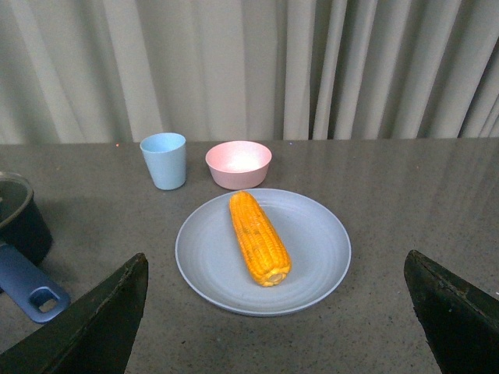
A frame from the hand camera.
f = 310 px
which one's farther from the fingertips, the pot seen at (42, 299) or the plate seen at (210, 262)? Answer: plate
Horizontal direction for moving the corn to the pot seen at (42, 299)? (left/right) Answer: left
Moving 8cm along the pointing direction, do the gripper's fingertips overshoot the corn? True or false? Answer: false
